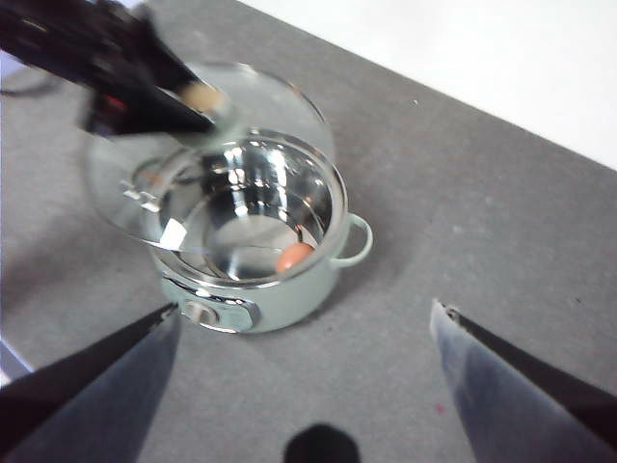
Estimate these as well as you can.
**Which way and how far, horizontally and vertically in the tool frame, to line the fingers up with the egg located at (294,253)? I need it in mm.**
left: 25 mm, then down: 139 mm

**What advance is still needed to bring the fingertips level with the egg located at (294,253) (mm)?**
around 354 mm

